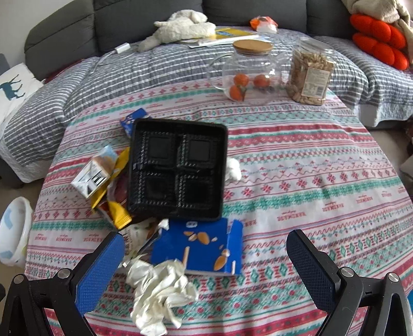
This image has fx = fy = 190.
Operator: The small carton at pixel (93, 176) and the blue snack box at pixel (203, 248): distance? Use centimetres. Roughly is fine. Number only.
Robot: 16
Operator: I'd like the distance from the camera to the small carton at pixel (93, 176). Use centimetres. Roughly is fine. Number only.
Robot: 21
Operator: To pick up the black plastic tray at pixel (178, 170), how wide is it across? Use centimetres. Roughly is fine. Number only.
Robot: 12
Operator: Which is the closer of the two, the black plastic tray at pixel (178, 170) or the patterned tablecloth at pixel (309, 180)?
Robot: black plastic tray
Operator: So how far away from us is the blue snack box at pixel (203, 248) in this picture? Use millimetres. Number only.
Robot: 201
